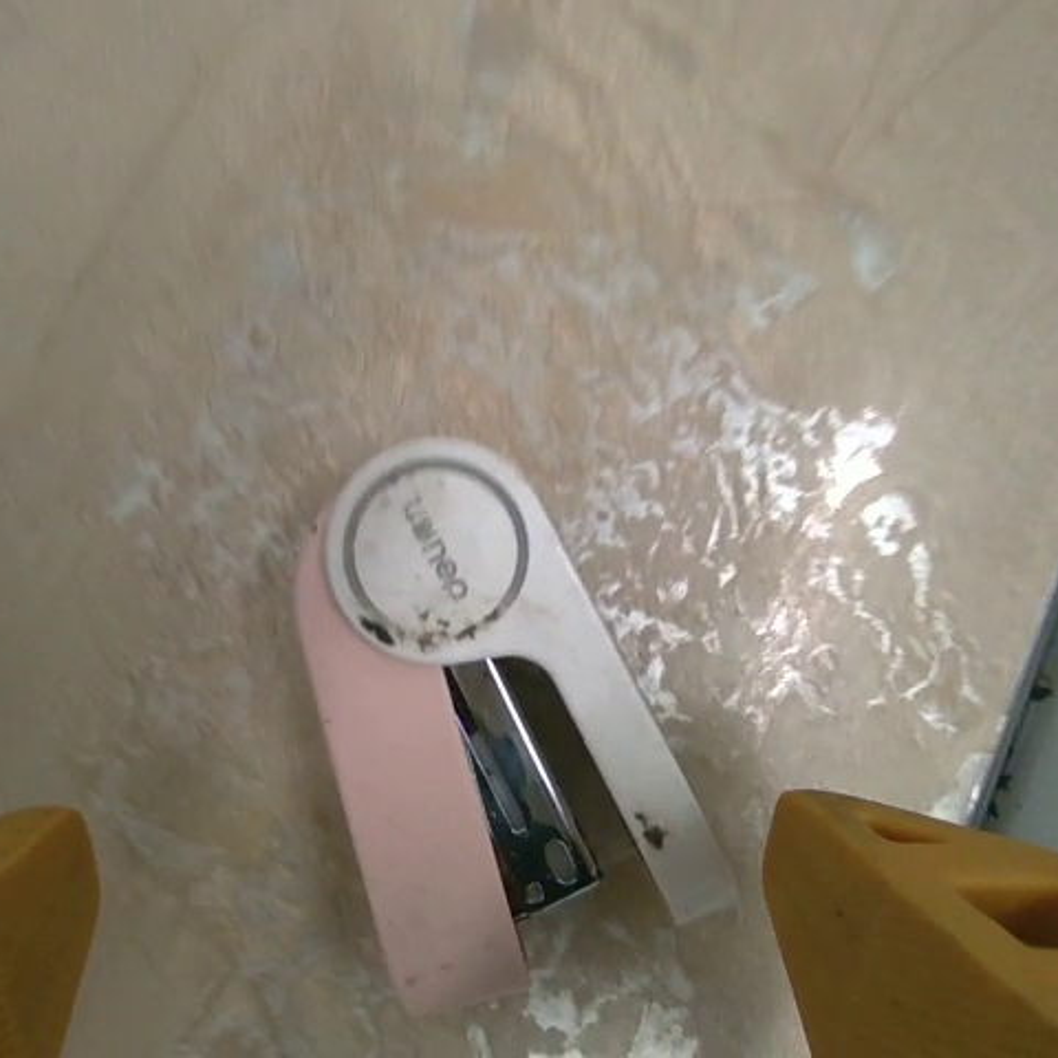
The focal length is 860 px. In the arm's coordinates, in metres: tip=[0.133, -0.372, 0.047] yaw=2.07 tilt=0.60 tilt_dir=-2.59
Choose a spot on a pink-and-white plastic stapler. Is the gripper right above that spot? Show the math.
Pink-and-white plastic stapler: pixel (479, 728)
Where the gripper would land: (423, 824)
Error right in the picture ≈ 0.007 m
Error up in the picture ≈ 0.011 m
Picture right, in the arm's axes = (cos(yaw), sin(yaw)) = (cos(2.07), sin(2.07)) = (-0.479, 0.878)
Picture up, in the arm's axes = (-sin(yaw), cos(yaw)) = (-0.878, -0.479)
Move = error right · picture right + error up · picture up = 0.007 · (-0.479, 0.878) + 0.011 · (-0.878, -0.479) = (-0.013, 0.001) m
New position = tip + move = (0.133, -0.372) + (-0.013, 0.001) = (0.120, -0.371) m
Distance to move = √((-0.013)² + 0.001²) = 0.013 m
Lined up (within 0.02 m)? 0.013 < 0.02, so yes
